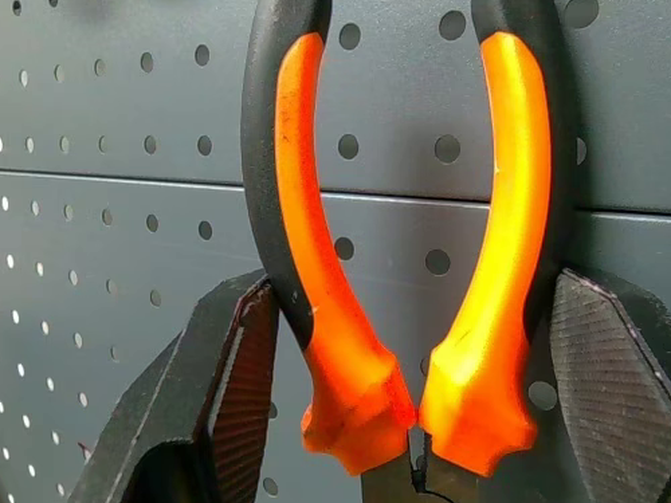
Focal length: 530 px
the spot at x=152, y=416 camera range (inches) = 2.5
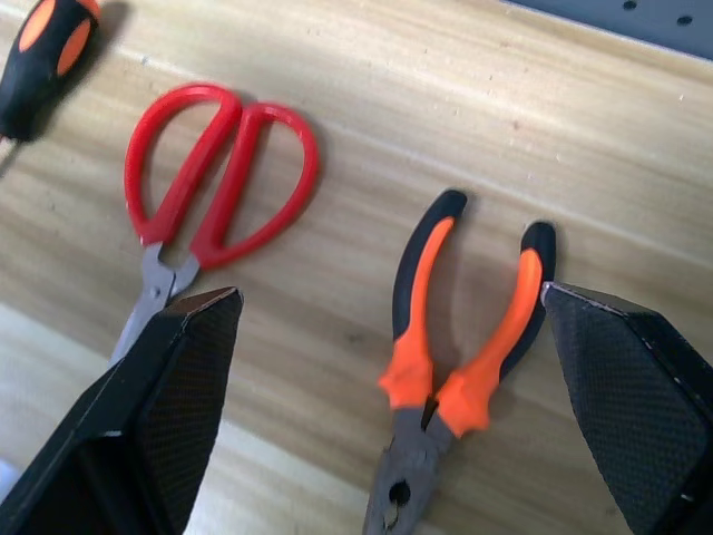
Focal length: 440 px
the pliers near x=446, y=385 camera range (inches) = 6.4
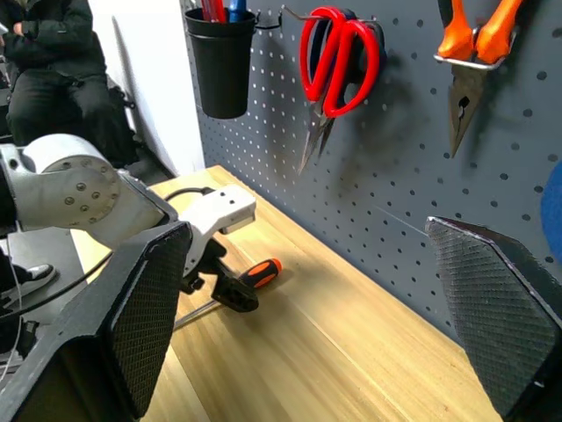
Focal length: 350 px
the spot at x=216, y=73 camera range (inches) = 16.2
